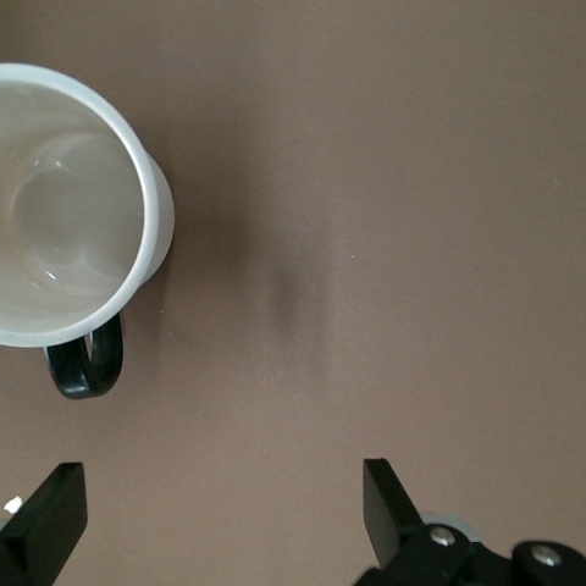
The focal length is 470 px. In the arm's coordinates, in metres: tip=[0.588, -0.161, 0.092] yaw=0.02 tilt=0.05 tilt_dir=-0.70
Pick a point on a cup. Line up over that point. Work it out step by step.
Cup: pixel (25, 202)
Where the gripper would land: (228, 378)
Gap right in the image ~ -0.103 m
Gap up in the image ~ 0.095 m
Image right, in the arm's axes = (cos(yaw), sin(yaw)) = (cos(0.02), sin(0.02)) = (1.000, 0.020)
Image up, in the arm's axes = (-sin(yaw), cos(yaw)) = (-0.020, 1.000)
Move = gap right * image right + gap up * image up = -0.103 * (1.000, 0.020) + 0.095 * (-0.020, 1.000) = (-0.105, 0.093) m
Target = tip + move = (0.588, -0.161) + (-0.105, 0.093) = (0.483, -0.068) m
Length of the move = sqrt((-0.105)**2 + 0.093**2) = 0.140 m
Lined up before moving (within 0.02 m)? 0.140 >= 0.02, so no
